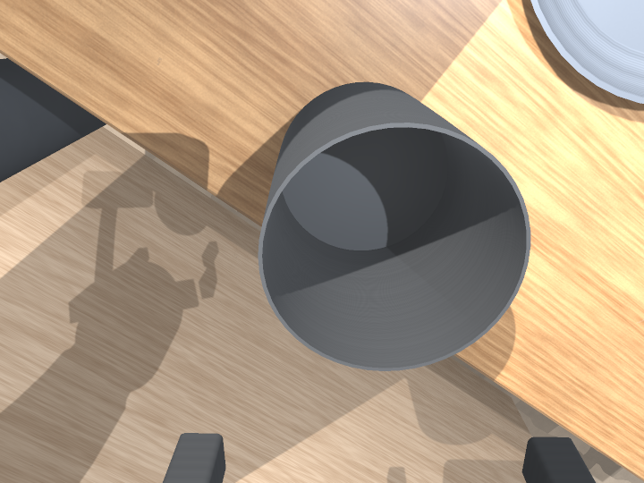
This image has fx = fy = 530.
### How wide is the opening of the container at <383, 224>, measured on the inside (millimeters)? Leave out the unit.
71

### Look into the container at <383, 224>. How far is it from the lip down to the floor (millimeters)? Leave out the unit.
83

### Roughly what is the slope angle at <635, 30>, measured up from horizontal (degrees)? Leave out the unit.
0

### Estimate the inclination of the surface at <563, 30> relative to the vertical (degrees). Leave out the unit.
61

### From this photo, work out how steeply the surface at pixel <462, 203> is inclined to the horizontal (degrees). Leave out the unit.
89

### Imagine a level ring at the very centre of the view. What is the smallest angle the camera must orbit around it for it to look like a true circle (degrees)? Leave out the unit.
23

